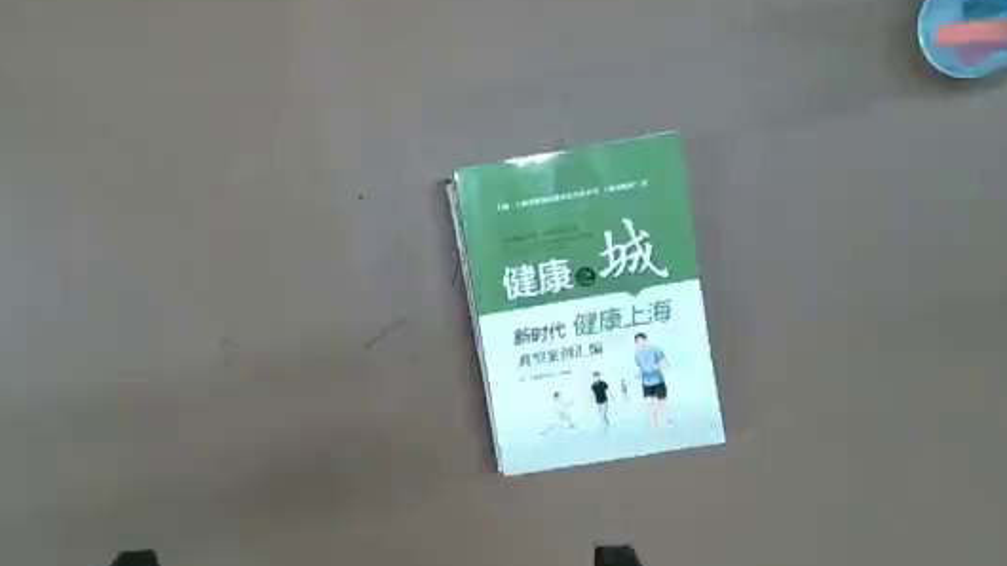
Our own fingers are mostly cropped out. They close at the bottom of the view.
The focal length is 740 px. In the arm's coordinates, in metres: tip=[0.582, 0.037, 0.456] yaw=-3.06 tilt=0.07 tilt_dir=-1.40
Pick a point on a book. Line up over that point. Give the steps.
Book: pixel (576, 244)
Spot straight below the gripper: (419, 338)
Error right in the image ≈ 0.120 m
Error up in the image ≈ 0.074 m
Image right, in the arm's axes = (cos(yaw), sin(yaw)) = (cos(-3.06), sin(-3.06)) = (-0.997, -0.082)
Image up, in the arm's axes = (-sin(yaw), cos(yaw)) = (0.082, -0.997)
Move = error right × image right + error up × image up = 0.120 × (-0.997, -0.082) + 0.074 × (0.082, -0.997) = (-0.114, -0.084) m
Target = tip + move = (0.582, 0.037) + (-0.114, -0.084) = (0.468, -0.047) m
Distance to move = √((-0.114)² + (-0.084)²) = 0.142 m
Lined up before the move (within 0.02 m)? 0.142 ≥ 0.02, so no
